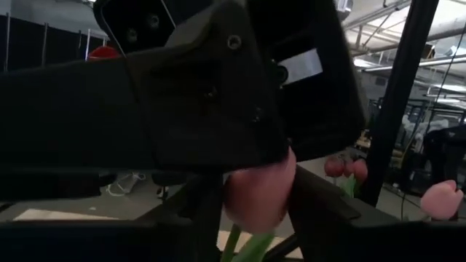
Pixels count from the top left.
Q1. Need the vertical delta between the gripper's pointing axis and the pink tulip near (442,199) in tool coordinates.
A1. Target offset 11.7 cm down.

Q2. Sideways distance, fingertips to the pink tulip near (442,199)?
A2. Around 24.2 cm to the right.

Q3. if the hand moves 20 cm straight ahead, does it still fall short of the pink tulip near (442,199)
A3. No.

